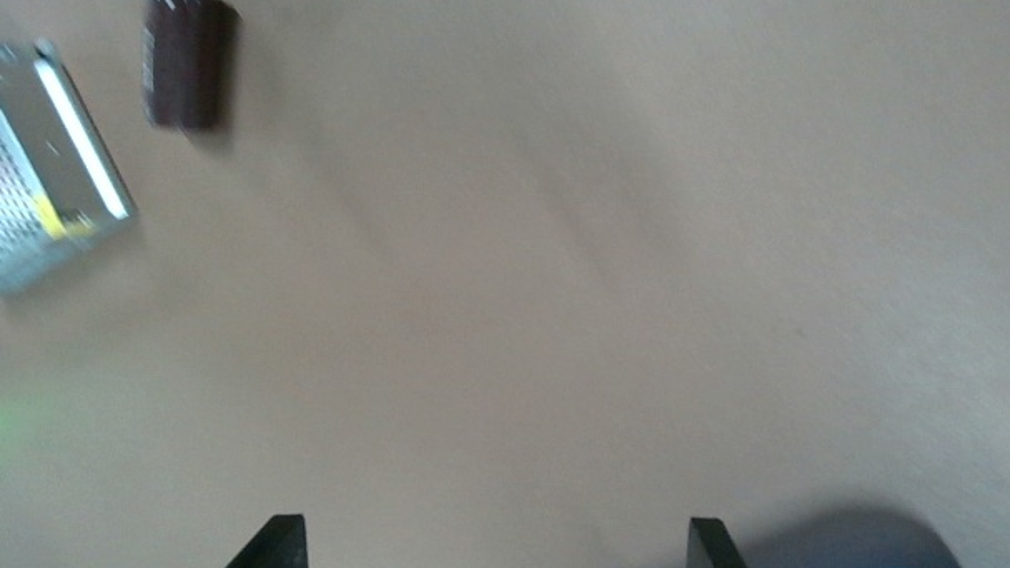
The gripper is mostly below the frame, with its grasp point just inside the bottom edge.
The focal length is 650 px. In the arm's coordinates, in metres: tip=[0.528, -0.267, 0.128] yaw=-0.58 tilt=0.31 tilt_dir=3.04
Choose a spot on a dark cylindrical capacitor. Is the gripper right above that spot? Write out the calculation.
Dark cylindrical capacitor: at (187, 55)
Going straight down, the gripper lands at: (596, 379)
Offset right in the image ≈ -0.183 m
Offset up in the image ≈ 0.147 m
Image right, in the arm's axes = (cos(yaw), sin(yaw)) = (cos(-0.58), sin(-0.58)) = (0.836, -0.548)
Image up, in the arm's axes = (-sin(yaw), cos(yaw)) = (0.548, 0.836)
Move = offset right * image right + offset up * image up = -0.183 * (0.836, -0.548) + 0.147 * (0.548, 0.836) = (-0.072, 0.223) m
Goal = tip + move = (0.528, -0.267) + (-0.072, 0.223) = (0.456, -0.044) m
Length of the move = sqrt((-0.072)^2 + 0.223^2) = 0.234 m
Lined up (within 0.02 m)? 0.234 >= 0.02, so no
